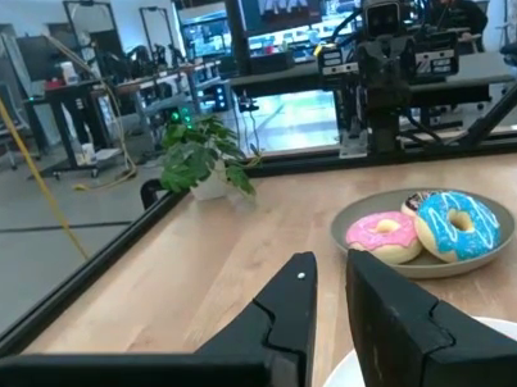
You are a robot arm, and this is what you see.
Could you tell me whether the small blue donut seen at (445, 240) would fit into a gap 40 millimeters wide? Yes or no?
No.

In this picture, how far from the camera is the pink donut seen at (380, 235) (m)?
About 0.437 meters.

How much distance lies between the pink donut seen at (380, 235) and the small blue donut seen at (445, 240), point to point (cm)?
About 7.0 centimeters.

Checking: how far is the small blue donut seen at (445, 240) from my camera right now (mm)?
About 390 millimeters.

